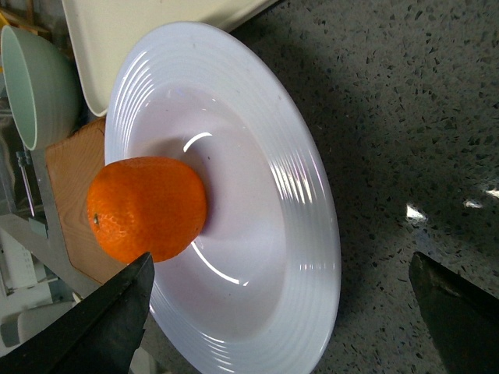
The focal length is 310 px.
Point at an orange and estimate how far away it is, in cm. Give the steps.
Position in the image: (146, 202)
Opposite edges: (87, 212), (206, 206)
Size in the image = sqrt((206 - 87)**2 + (212 - 206)**2) = 119 px
True size ~ 7.2 cm
Distance from the camera = focal length * true size / size in the image = 310 * 7.2 / 119 = 18.8 cm
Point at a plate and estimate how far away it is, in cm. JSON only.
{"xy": [245, 301], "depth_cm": 19.1}
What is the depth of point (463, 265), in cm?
11.5
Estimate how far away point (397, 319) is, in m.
0.138
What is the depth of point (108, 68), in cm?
29.4
